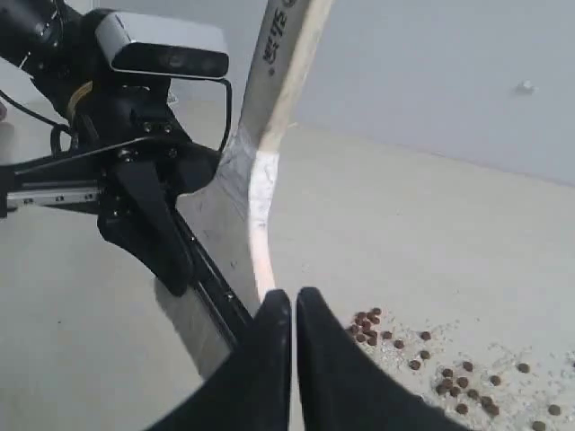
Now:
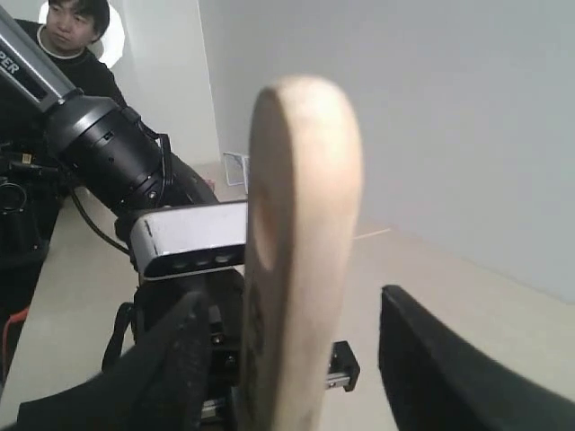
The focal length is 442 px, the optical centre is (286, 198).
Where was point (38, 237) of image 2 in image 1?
out of view
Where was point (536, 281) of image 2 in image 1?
[423, 145]
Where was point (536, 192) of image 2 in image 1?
[420, 68]
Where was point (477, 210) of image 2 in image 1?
[374, 92]
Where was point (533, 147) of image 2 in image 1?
[416, 28]
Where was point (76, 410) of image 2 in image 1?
on the gripper
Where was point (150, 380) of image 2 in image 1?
on the gripper
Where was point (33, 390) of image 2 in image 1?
out of view
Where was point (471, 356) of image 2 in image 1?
on the gripper
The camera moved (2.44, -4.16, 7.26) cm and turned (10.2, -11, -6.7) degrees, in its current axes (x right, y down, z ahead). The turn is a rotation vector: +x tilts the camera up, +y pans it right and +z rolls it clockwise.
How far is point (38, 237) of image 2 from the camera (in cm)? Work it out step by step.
In image 1: out of view, so can't triangulate
Estimated depth ≈ 103.6 cm
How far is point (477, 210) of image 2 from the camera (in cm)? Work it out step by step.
In image 1: (374, 92)
Lens distortion: small
With the camera's turn undone = (374, 92) rotated by (-10.2, 11, 6.7) degrees = (471, 185)
Parallax in y = 185 - 210 = -25 px
Pixels from centre = 185 - 198 = -13 px
Depth = (focal length * move down - pixels from centre * move ahead) / parallax = (442 * (-4.16) - (-13) * 7.26) / (-25) = (-1838.72 - (-94.38)) / (-25) = -1744.34 / (-25) = 69.8 cm
